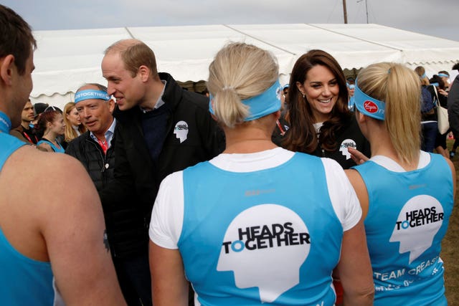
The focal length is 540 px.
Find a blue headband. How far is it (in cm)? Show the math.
Pixel: (259, 102)
Endpoints: (211, 113), (280, 98)
Size in the image = sqrt((280 - 211)^2 + (113 - 98)^2) = 71 px
Physical size: about 18.2 cm
Depth = focal length * physical size / size in the image = 540 * 18.2 / 71 = 138.4 cm
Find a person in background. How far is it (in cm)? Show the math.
Pixel: (321, 110)
Endpoints: (307, 53), (341, 166)
Size in the image = sqrt((341 - 307)^2 + (166 - 53)^2) = 118 px
Physical size: about 49.4 cm
Depth = focal length * physical size / size in the image = 540 * 49.4 / 118 = 226.1 cm
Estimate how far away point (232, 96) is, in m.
1.366
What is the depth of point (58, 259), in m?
1.238
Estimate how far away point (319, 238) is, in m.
1.354
